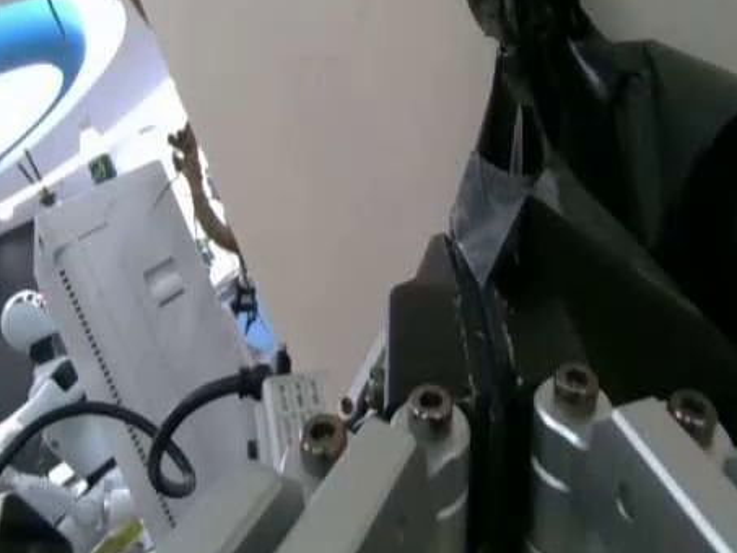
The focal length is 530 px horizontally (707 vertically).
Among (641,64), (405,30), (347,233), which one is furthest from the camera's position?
(347,233)

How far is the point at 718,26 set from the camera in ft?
0.791

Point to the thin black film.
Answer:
(664,158)

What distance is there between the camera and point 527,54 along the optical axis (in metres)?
0.270

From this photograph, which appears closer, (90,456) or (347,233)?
(347,233)

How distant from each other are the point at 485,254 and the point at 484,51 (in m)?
0.254

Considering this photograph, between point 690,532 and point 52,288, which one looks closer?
point 690,532

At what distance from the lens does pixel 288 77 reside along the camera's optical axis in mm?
533

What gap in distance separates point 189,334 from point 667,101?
4.116 feet

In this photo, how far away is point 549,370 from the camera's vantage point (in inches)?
3.84

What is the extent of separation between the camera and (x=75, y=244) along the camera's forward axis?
48.03 inches

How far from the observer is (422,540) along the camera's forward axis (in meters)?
0.085

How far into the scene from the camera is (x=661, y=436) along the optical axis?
0.242 ft

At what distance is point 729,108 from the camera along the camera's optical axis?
0.637 ft

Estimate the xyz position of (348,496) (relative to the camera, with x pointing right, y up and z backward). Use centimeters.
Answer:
(-0.3, -2.2, -7.2)

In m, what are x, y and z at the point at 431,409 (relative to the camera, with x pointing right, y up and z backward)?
(0.011, -0.017, -0.092)

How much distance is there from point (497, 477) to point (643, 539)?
28 mm

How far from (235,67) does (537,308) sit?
557 millimetres
